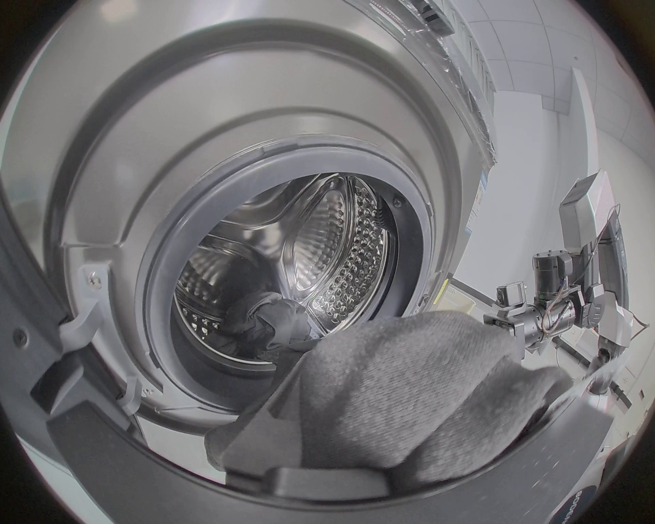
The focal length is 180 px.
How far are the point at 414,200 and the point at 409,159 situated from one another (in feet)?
0.12

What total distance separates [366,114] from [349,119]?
0.050ft

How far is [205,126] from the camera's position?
0.06 m

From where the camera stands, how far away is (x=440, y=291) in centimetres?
29.8

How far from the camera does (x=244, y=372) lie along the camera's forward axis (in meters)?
0.21

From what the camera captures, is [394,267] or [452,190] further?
[394,267]

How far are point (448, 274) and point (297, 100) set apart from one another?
33.5 centimetres

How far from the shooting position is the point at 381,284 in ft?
0.95

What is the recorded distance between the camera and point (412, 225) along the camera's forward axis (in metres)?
0.18

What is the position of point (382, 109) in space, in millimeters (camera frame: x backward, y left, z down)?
(-98, -40, -108)

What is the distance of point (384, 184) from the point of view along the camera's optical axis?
0.430 feet

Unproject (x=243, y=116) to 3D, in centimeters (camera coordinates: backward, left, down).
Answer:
(-6.7, 4.1, -7.2)

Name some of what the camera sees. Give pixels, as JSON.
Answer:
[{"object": "drum", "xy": [328, 238]}]

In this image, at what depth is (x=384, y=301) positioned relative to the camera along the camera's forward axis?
28.5cm

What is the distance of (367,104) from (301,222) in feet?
1.09

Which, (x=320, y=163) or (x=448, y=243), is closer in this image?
(x=320, y=163)

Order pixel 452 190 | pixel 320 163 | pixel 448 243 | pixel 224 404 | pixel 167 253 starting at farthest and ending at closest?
pixel 448 243 > pixel 452 190 > pixel 224 404 > pixel 320 163 > pixel 167 253

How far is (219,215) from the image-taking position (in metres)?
0.08
